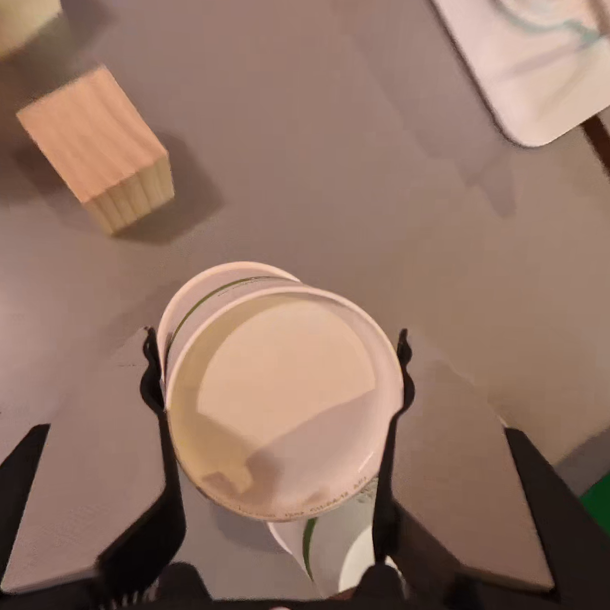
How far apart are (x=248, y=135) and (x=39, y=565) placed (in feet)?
0.880

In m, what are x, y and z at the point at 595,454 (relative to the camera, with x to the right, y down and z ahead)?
(0.226, 0.119, 0.304)

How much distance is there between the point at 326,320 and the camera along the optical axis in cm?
10.3

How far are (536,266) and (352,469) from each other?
277 mm

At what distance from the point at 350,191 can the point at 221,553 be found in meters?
0.257

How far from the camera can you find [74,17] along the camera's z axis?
0.850 ft

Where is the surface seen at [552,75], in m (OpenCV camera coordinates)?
(0.186, -0.168, 0.340)

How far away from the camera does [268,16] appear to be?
0.292m

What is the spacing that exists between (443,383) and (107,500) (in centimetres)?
8.4

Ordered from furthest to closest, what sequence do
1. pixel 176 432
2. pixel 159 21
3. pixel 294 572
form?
pixel 159 21 → pixel 294 572 → pixel 176 432

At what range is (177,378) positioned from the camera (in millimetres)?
90

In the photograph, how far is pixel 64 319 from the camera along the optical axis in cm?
22.7

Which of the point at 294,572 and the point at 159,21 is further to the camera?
the point at 159,21

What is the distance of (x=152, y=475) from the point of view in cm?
7.0

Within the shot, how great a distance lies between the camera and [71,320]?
228 millimetres

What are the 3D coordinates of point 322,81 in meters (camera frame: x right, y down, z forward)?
(0.011, -0.148, 0.295)

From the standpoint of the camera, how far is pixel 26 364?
0.713ft

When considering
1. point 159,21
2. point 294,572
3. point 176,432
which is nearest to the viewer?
point 176,432

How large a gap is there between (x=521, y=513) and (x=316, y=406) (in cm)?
5.0

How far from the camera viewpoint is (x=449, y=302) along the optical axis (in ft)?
0.963

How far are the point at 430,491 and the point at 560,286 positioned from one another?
0.305m

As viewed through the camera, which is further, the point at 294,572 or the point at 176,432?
the point at 294,572
